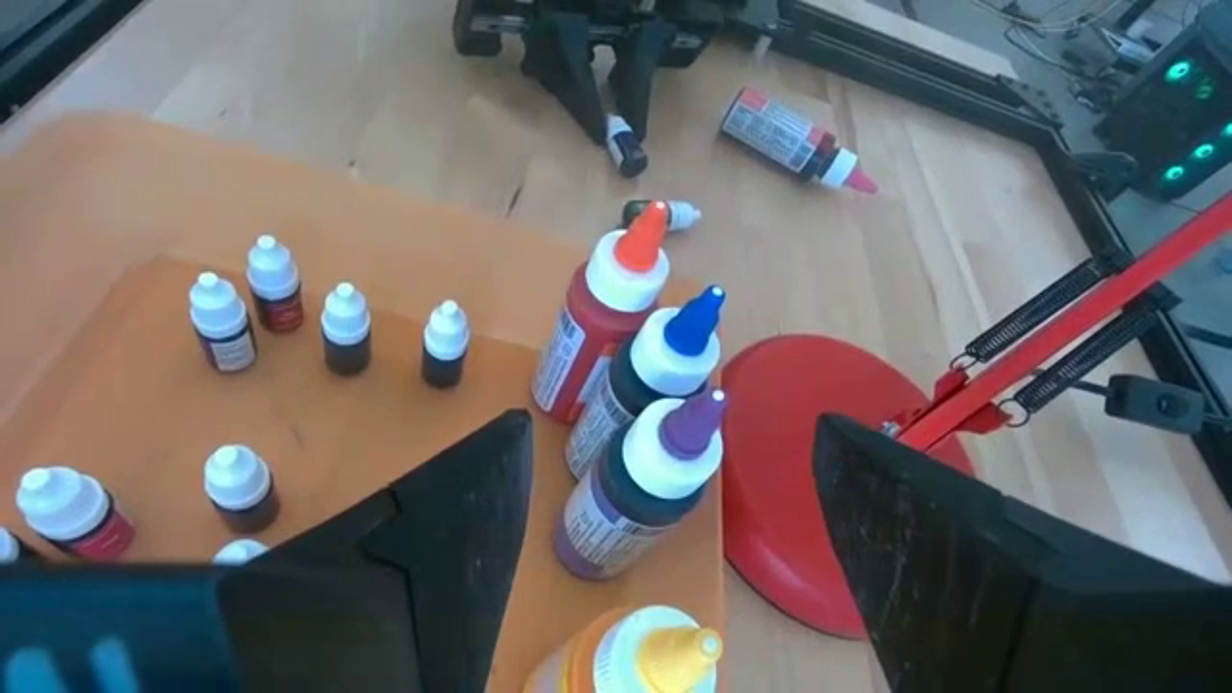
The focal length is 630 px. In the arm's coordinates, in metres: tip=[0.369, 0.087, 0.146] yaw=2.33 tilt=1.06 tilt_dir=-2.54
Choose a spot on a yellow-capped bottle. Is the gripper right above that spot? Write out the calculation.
Yellow-capped bottle: at (636, 657)
Going straight down, the gripper lands at: (521, 655)
Error right in the image: about 0.012 m
Error up in the image: about -0.019 m
Image right, in the arm's axes = (cos(yaw), sin(yaw)) = (cos(2.33), sin(2.33)) = (-0.688, 0.725)
Image up, in the arm's axes = (-sin(yaw), cos(yaw)) = (-0.725, -0.688)
Move = error right * image right + error up * image up = 0.012 * (-0.688, 0.725) + (-0.019) * (-0.725, -0.688) = (0.006, 0.022) m
New position = tip + move = (0.369, 0.087) + (0.006, 0.022) = (0.375, 0.109) m
Length of the move = sqrt(0.006^2 + 0.022^2) = 0.023 m
Lined up (within 0.02 m)? 0.023 >= 0.02, so no
